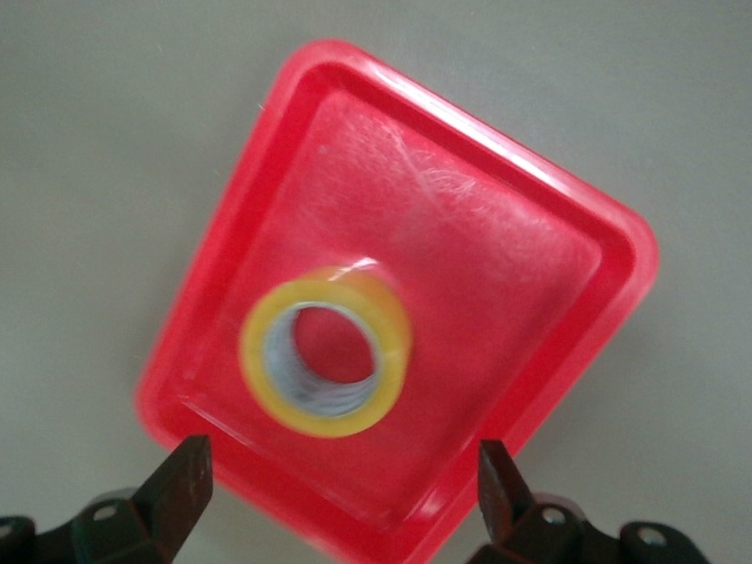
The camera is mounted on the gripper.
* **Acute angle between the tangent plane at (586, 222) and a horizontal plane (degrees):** 65
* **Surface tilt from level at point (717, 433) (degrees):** 0
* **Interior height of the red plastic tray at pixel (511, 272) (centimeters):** 3.4
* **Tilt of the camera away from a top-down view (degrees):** 17
